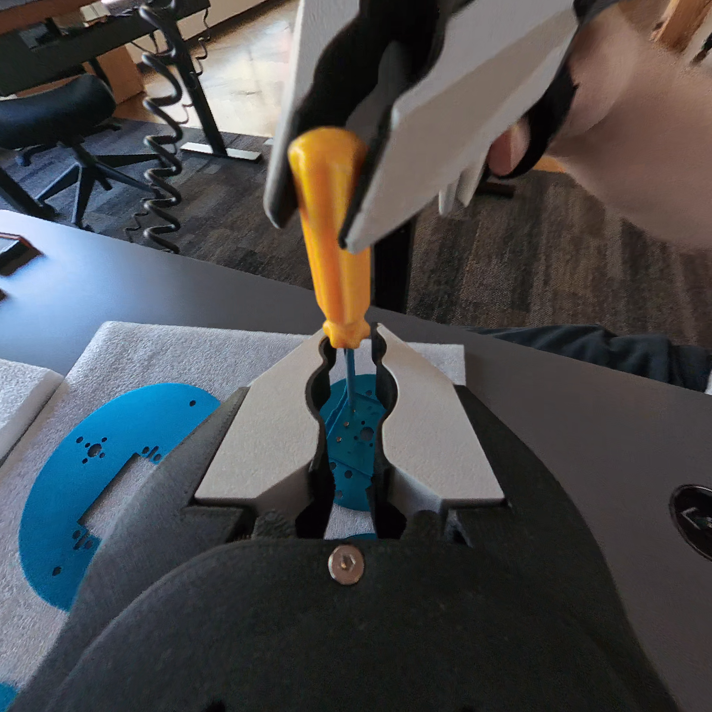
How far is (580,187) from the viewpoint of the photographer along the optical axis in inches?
57.27

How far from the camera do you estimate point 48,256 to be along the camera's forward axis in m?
0.301

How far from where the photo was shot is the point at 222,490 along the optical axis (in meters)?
0.066

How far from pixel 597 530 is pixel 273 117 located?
2.710 meters

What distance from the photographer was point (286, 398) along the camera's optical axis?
0.298 feet

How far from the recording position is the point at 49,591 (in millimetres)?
149

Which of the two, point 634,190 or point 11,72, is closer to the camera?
point 634,190

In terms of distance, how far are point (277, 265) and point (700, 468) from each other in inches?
52.52

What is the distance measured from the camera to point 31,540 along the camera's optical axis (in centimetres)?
16.1

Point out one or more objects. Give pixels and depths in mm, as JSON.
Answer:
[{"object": "blue plate", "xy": [350, 497], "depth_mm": 160}, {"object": "screwdriver", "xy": [331, 237], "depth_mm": 75}]

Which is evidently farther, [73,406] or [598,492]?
[73,406]

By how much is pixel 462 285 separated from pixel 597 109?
1.099 metres

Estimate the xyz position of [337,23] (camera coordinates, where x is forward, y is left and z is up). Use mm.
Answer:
(71, 4, 78)

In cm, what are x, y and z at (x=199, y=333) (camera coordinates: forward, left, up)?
(23.1, 12.0, 1.8)

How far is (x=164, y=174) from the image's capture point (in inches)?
16.49

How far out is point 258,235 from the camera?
4.658 ft

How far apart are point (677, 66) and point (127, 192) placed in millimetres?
2251
